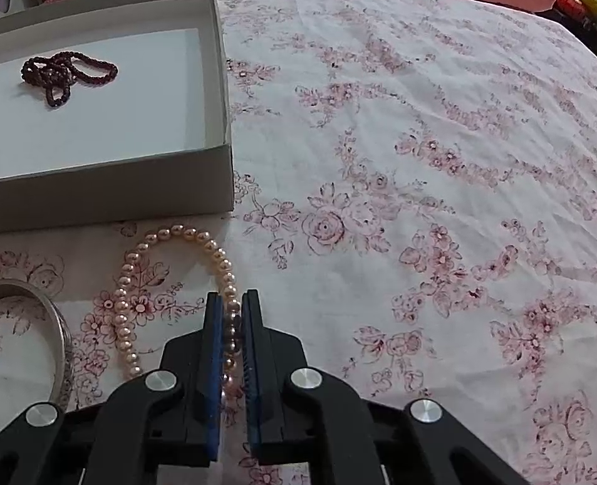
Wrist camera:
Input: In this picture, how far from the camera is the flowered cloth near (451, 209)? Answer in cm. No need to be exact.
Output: 16 cm
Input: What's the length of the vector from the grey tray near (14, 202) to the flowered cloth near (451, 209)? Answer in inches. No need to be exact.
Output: 7 in
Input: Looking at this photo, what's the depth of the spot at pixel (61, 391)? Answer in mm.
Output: 103 mm
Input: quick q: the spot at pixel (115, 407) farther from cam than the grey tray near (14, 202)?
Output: no
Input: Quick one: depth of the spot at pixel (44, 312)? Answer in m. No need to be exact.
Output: 0.12 m
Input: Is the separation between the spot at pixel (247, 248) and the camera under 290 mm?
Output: yes
